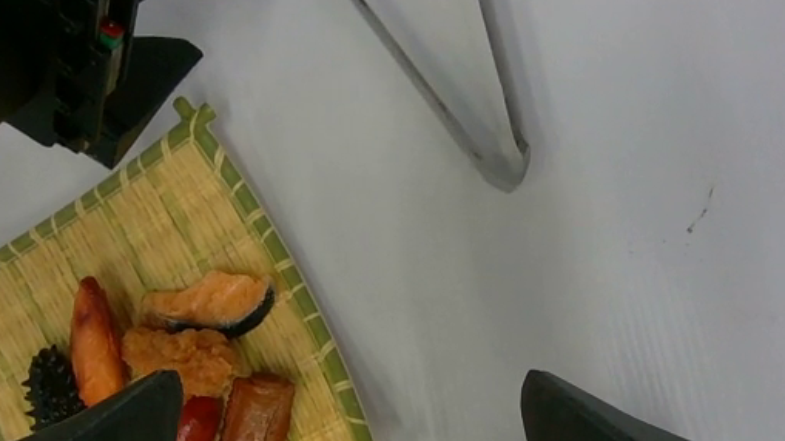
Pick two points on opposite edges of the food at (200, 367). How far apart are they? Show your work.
Physical size ≈ 6.4 cm
Endpoints: (125, 362), (245, 370)
Size in pixels = √((245 - 125)² + (370 - 362)²) = 120 px
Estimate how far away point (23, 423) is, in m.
0.348
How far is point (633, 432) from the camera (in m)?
0.101
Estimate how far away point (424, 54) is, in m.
0.307
